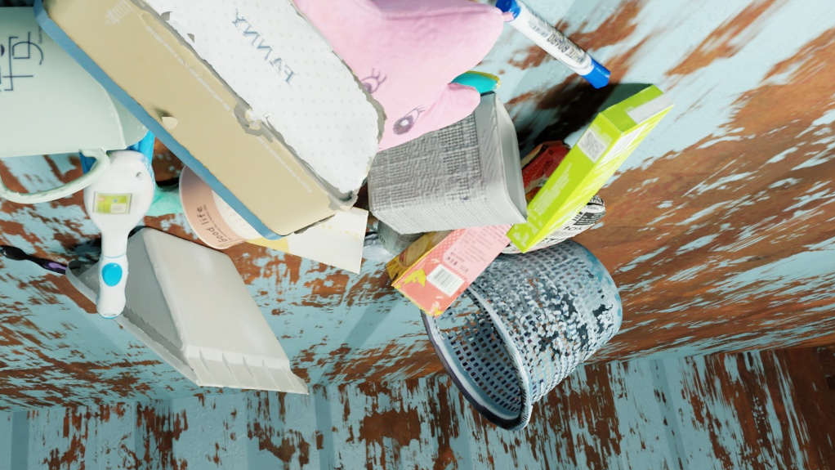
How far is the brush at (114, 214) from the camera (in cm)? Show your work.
Edge pixels: (150, 132), (102, 316)
True span parallel to the image plane: about 15.7 cm
Apparent span = sqrt((150 - 102)^2 + (316 - 132)^2) = 190 px
Focal length: about 750 px
Depth = focal length * true span / apparent span = 750 * 15.7 / 190 = 62.0 cm
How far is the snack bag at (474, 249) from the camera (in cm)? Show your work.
Edge pixels: (406, 297), (561, 142)
True span parallel to the image plane: about 21.1 cm
Apparent span = sqrt((561 - 406)^2 + (297 - 142)^2) = 219 px
Depth = focal length * true span / apparent span = 750 * 21.1 / 219 = 72.3 cm
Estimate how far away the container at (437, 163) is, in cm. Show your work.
Edge pixels: (367, 177), (522, 178)
True span parallel to the image plane: about 12.9 cm
Apparent span = sqrt((522 - 367)^2 + (178 - 177)^2) = 155 px
Depth = focal length * true span / apparent span = 750 * 12.9 / 155 = 62.4 cm
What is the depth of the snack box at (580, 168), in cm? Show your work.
Edge pixels: (656, 87), (516, 249)
True span parallel to the image plane: about 18.0 cm
Apparent span = sqrt((656 - 516)^2 + (249 - 87)^2) = 214 px
Depth = focal length * true span / apparent span = 750 * 18.0 / 214 = 63.1 cm
